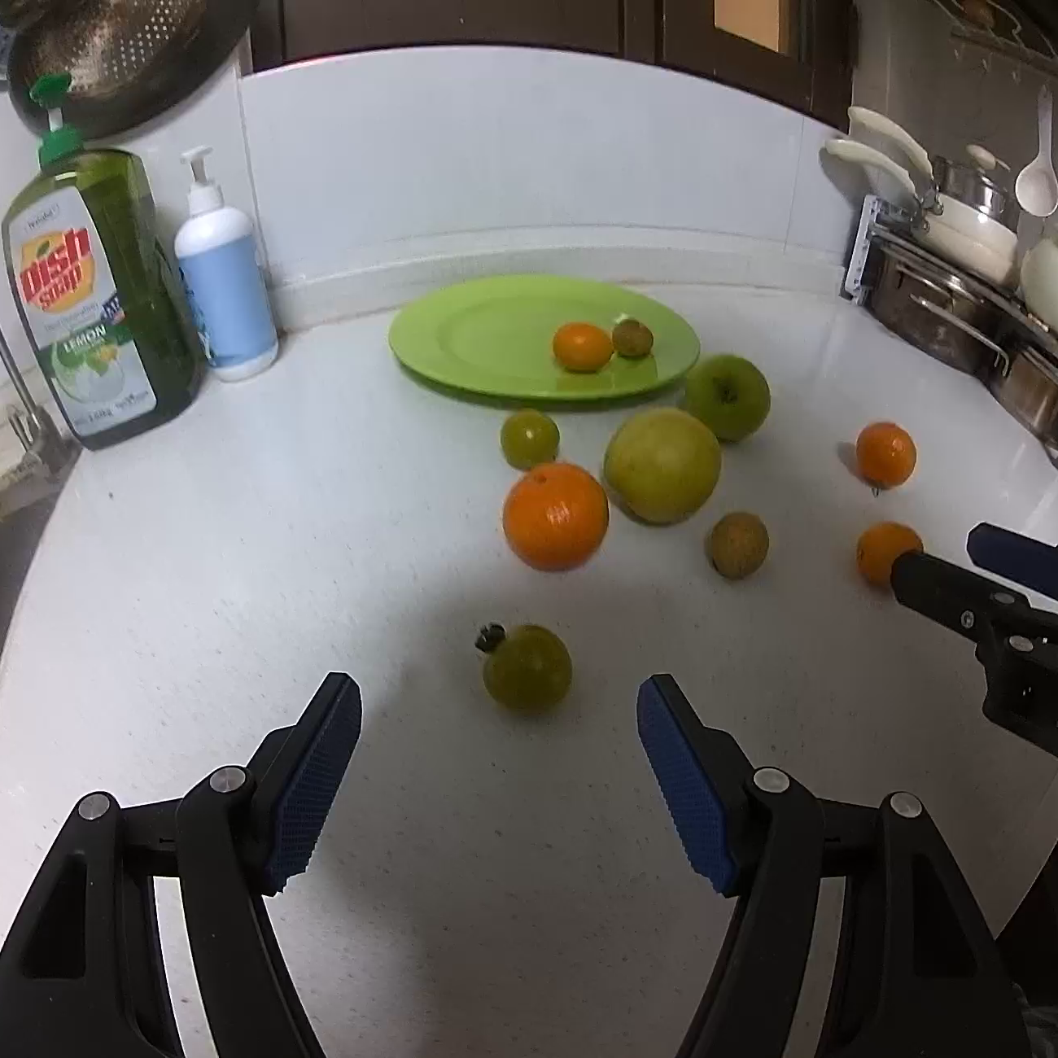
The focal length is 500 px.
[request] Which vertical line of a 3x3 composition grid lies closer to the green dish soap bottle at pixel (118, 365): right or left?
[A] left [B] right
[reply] A
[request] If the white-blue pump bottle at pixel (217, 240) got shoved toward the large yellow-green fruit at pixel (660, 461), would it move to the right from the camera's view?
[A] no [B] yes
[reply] B
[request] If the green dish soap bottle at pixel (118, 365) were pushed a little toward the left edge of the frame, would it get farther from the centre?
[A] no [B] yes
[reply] B
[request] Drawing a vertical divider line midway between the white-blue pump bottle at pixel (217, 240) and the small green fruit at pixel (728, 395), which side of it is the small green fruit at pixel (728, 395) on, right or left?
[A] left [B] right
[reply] B
